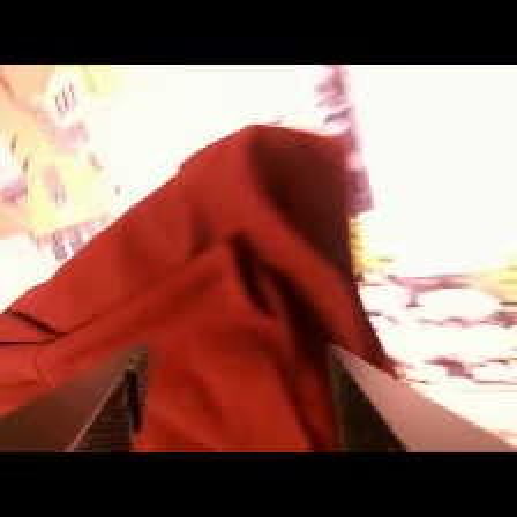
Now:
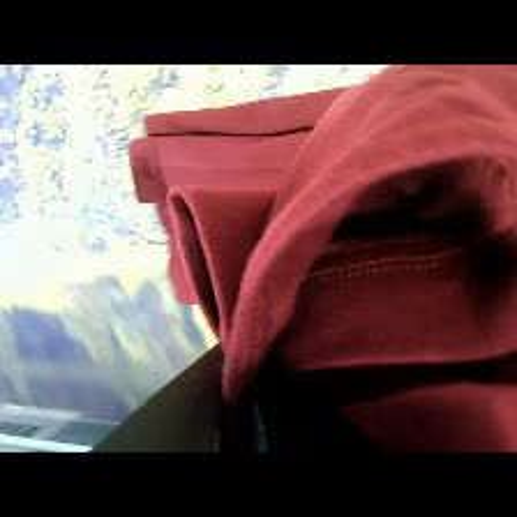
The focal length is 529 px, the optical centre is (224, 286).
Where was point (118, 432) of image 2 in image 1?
on the gripper
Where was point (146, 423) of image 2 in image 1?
on the gripper
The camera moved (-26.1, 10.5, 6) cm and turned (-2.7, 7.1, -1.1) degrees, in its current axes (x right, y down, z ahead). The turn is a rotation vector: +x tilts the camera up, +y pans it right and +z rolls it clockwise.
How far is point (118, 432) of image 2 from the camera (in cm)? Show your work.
Same point in image 1: it moves with the camera, so can't triangulate
Estimated depth: about 10.7 cm
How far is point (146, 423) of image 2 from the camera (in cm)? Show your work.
Same point in image 1: it moves with the camera, so can't triangulate
Estimated depth: about 11.1 cm
